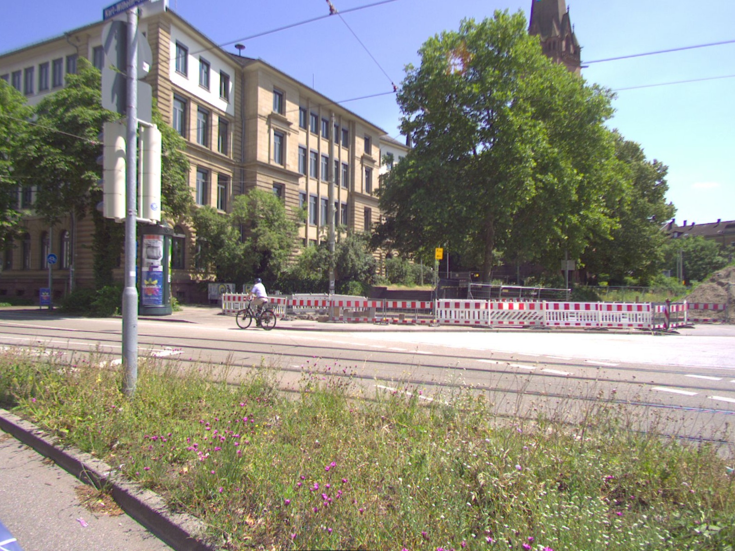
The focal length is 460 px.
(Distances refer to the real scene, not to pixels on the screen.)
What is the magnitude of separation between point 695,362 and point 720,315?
69.4 ft

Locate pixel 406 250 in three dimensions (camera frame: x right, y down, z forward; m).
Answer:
(3.23, -2.04, 39.28)

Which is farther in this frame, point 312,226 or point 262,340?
point 312,226

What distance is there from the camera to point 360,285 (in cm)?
2874

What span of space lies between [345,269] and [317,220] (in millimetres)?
19183

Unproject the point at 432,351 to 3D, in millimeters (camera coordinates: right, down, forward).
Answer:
(1548, 1783, 11194)

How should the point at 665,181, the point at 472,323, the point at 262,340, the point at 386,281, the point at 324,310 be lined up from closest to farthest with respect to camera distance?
the point at 262,340, the point at 472,323, the point at 324,310, the point at 665,181, the point at 386,281

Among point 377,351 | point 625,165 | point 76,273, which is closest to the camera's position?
point 377,351

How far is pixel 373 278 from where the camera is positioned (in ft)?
159

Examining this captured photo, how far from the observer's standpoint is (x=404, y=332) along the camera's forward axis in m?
17.0

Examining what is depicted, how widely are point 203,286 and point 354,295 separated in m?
11.3

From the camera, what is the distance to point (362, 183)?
5108cm

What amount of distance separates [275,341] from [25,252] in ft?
111

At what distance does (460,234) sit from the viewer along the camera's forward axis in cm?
3164

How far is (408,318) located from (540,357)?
13.3 metres

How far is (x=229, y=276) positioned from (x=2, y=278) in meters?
20.4

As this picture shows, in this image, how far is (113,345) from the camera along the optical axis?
435 inches

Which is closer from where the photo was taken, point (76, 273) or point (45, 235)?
point (76, 273)

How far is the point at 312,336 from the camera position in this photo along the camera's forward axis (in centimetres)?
1468

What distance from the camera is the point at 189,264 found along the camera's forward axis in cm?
3223

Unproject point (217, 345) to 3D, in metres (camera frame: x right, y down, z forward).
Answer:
(-3.73, 1.71, 11.14)

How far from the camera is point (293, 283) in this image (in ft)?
95.0

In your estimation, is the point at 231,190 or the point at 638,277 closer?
the point at 231,190
